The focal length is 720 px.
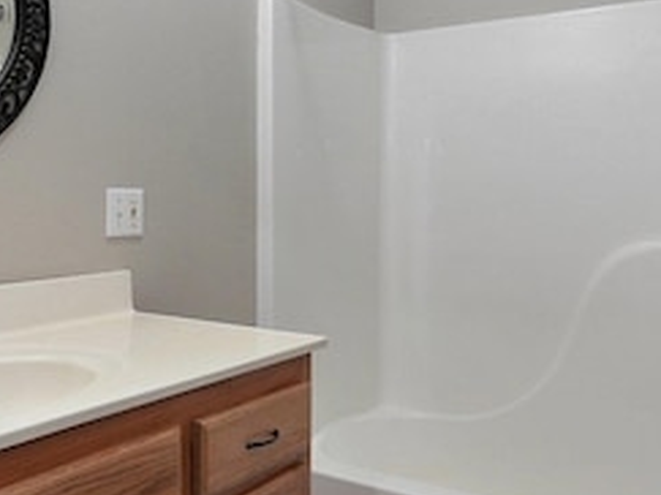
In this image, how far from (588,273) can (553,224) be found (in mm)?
193

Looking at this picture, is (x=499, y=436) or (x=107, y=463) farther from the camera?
(x=499, y=436)

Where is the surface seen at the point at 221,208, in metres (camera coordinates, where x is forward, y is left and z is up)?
(2.01, 0.32, 0.12)

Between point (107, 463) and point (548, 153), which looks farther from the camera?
point (548, 153)

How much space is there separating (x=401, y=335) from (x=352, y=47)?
107 cm

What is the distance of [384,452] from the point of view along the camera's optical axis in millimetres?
2496

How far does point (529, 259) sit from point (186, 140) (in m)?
1.27

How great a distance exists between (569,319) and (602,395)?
0.84 ft

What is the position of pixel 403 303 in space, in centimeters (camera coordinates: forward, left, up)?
(272, -26, -20)

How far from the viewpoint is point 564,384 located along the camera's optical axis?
2444 millimetres

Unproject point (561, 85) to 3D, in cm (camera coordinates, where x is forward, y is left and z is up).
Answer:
(242, -75, 54)

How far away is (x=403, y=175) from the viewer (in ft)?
8.83

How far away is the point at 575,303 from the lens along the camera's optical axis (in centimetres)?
243

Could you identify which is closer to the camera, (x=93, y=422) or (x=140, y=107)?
(x=93, y=422)

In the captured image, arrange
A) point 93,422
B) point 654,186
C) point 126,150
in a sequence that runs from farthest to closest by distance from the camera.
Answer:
1. point 654,186
2. point 126,150
3. point 93,422

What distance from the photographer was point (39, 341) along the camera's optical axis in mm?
1378

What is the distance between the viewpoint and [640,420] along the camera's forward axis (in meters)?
2.33

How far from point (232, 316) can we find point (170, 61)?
74cm

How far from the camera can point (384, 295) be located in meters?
2.72

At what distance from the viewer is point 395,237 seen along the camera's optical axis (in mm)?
2709

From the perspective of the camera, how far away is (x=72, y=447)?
36.8 inches

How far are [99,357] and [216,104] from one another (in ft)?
3.08

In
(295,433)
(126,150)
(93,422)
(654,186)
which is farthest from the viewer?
(654,186)
